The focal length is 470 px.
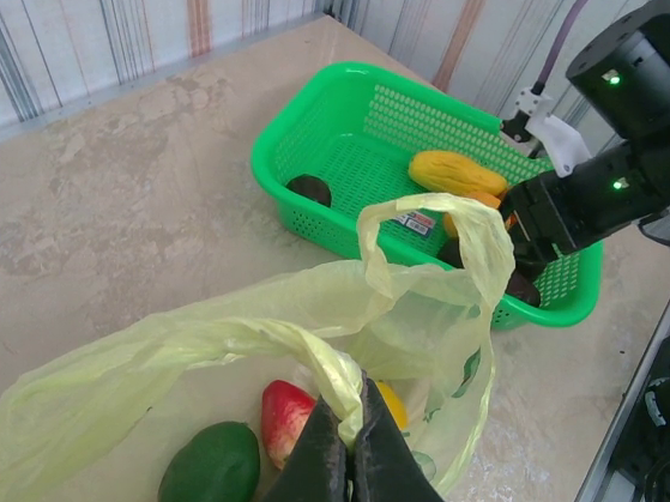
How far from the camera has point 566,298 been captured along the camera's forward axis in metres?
0.467

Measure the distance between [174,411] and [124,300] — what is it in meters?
0.126

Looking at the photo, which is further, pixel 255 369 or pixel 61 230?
pixel 61 230

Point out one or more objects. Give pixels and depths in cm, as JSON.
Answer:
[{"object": "glossy green fruit", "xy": [210, 477], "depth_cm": 33.8}, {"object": "yellow fruit", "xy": [457, 175], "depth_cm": 57.8}, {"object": "red fruit", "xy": [287, 418], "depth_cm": 37.6}]

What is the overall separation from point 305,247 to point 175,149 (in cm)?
21.4

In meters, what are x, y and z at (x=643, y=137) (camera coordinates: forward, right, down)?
(0.303, 0.205, -0.075)

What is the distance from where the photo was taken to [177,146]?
1.935 ft

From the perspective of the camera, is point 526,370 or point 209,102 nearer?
point 526,370

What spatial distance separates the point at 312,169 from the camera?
0.596m

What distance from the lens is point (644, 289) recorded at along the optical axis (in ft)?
1.966

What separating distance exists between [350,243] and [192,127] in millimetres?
289

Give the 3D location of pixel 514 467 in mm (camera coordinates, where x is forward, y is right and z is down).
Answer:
(440, 170, 205)

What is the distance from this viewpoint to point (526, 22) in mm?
679

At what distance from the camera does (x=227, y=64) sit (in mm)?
707

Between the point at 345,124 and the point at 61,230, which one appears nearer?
the point at 61,230

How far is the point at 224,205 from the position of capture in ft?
1.806

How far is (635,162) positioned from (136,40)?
2.051ft

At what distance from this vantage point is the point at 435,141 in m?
0.617
